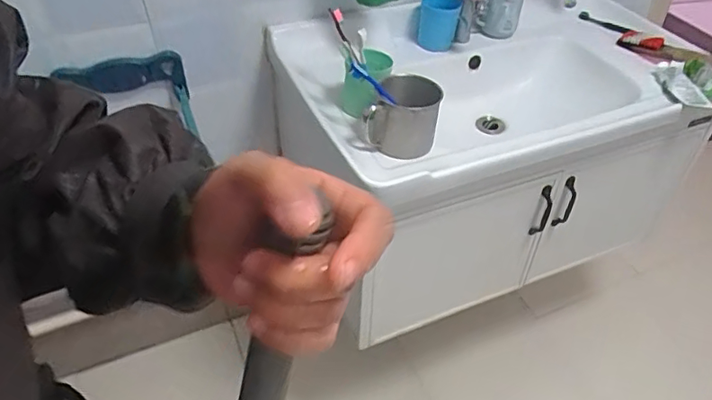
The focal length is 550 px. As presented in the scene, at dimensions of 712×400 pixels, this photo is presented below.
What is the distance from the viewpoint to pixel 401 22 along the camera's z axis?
1.112 m

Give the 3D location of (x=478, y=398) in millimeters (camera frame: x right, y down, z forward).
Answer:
(335, 539, 1489)

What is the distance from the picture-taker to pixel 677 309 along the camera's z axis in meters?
1.538

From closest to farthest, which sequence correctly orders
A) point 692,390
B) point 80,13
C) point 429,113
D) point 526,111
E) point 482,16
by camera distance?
point 429,113
point 80,13
point 482,16
point 526,111
point 692,390

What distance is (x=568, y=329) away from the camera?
1577 mm

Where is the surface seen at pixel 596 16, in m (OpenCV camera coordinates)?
(0.537, -0.409, 1.187)

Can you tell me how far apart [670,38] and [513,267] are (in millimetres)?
545

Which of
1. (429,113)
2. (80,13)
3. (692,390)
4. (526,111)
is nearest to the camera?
(429,113)

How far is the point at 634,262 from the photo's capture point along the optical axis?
1.617 m

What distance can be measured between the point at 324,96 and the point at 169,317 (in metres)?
0.766

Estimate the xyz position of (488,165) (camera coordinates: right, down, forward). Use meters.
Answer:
(0.199, -0.051, 0.810)

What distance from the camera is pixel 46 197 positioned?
0.334 metres

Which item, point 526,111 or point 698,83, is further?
point 526,111

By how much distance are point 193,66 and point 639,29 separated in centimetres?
88.8

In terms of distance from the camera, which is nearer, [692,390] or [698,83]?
[698,83]

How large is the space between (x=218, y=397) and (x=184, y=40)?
0.858 meters

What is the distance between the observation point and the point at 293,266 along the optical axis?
0.245 metres

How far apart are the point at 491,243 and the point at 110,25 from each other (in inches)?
30.80

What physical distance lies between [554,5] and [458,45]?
288mm

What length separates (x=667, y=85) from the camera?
963mm

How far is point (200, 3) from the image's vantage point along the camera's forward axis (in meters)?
0.972

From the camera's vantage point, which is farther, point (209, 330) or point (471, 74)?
point (209, 330)

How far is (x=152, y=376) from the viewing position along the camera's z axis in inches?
53.02
